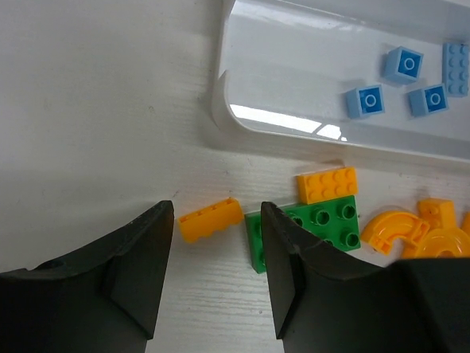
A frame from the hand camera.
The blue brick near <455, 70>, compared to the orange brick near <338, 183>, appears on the right side in the image.
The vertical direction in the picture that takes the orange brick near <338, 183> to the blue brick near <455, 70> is up.
